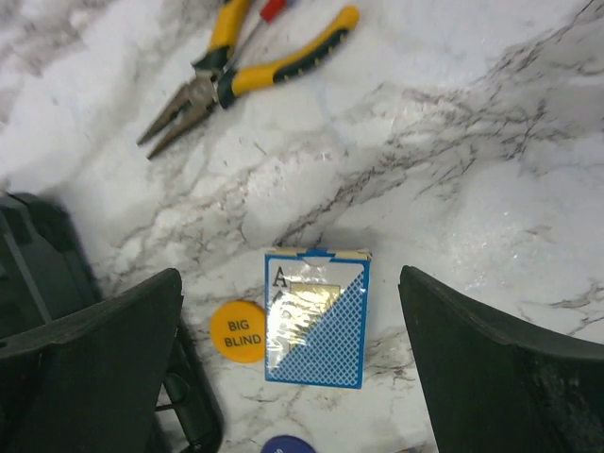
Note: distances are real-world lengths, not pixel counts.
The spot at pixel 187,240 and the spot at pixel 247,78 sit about 120 millimetres from each other.
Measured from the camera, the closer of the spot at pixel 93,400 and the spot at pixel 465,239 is the spot at pixel 93,400.
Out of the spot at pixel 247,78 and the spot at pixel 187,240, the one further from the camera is the spot at pixel 187,240.
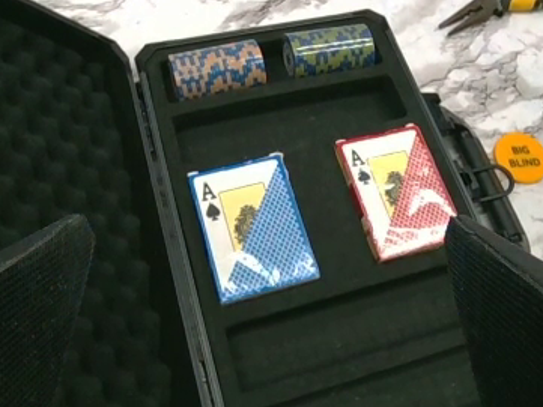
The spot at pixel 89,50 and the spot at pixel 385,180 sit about 233 millimetres from each other.
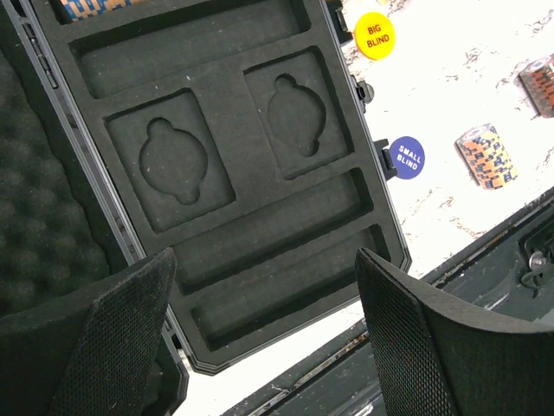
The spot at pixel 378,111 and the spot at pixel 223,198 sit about 205 millimetres from each other.
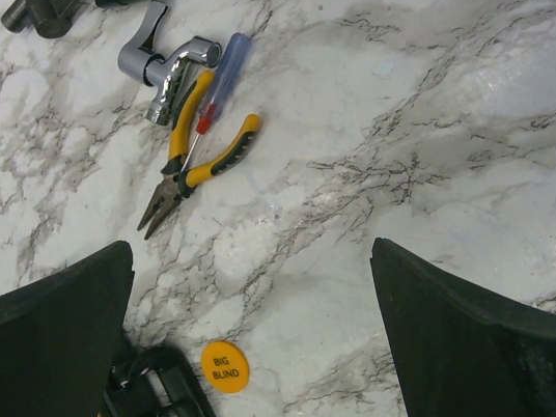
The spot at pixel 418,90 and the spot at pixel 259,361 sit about 253 millimetres from each other.
